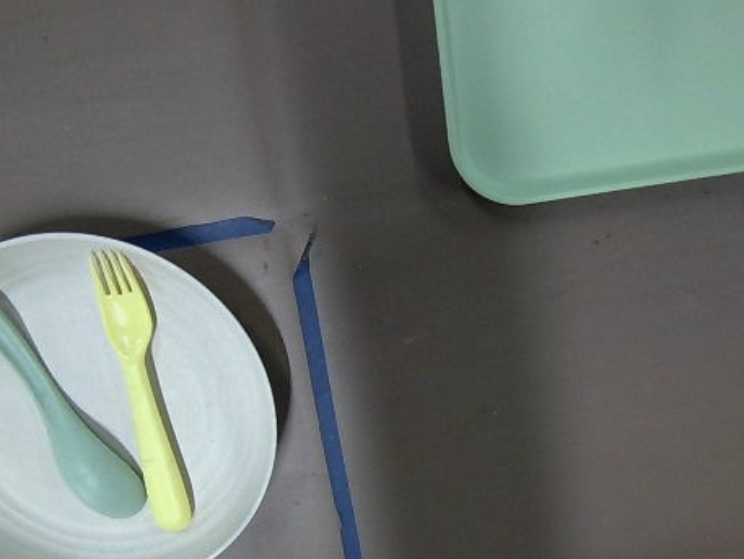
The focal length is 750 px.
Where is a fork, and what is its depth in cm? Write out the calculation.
Pixel: (127, 320)
Endpoints: (110, 252), (180, 528)
Size in the image = sqrt((180 - 110)**2 + (528 - 252)**2) = 285 px
Physical size ~ 16.0 cm
Distance = focal length * physical size / size in the image = 750 * 16.0 / 285 = 42.1 cm
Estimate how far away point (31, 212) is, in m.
0.393
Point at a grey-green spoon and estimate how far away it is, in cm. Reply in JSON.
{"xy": [95, 471], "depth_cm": 42.1}
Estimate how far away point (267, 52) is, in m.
0.371
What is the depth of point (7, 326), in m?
0.399
